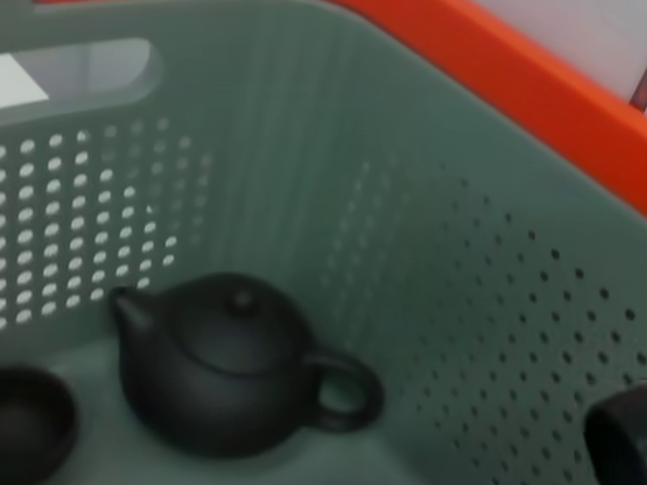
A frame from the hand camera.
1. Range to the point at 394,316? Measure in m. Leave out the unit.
0.391
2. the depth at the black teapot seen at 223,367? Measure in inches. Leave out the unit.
14.7
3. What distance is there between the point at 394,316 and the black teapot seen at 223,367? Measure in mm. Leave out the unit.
70
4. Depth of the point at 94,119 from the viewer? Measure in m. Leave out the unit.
0.346
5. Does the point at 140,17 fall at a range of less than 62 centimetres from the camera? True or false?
true
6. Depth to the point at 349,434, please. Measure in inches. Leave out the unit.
16.5
